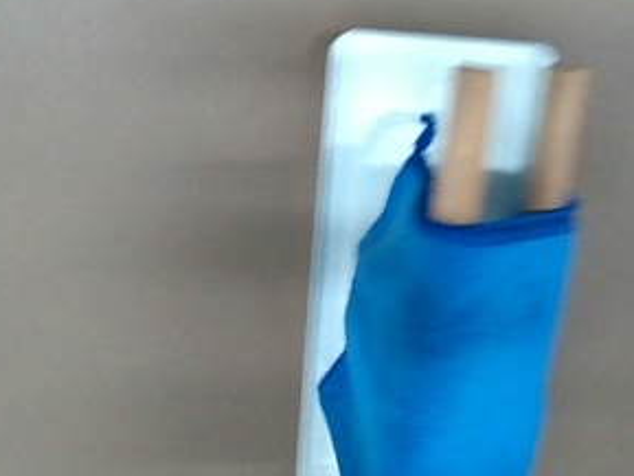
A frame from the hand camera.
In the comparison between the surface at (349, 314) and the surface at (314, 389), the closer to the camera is the surface at (349, 314).
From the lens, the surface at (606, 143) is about 17 inches away.
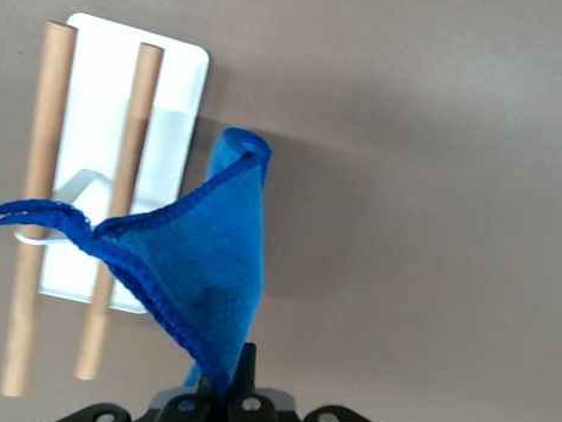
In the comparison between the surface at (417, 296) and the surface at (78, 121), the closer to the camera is the surface at (78, 121).
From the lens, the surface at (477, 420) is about 21 inches away.
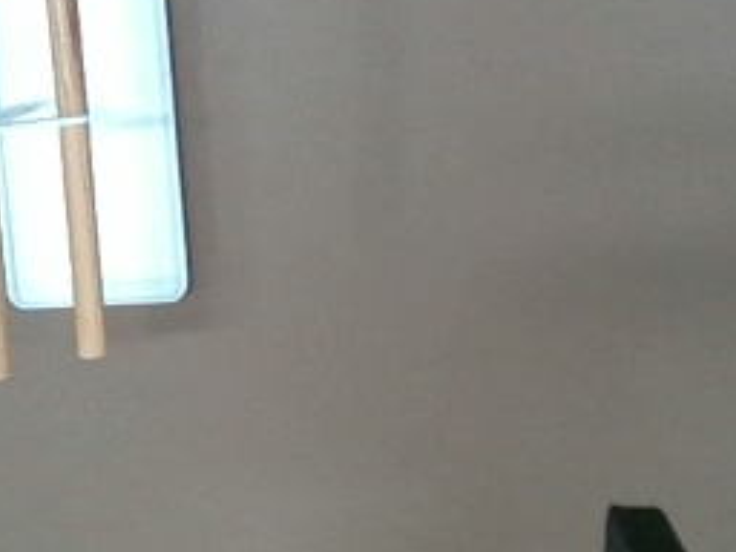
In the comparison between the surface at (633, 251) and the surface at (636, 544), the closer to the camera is the surface at (636, 544).
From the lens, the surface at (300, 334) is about 26 inches away.
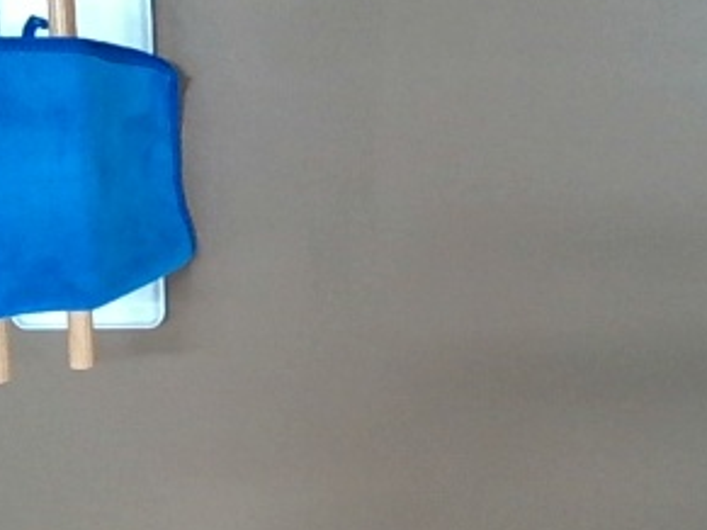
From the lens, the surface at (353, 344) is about 26 inches away.
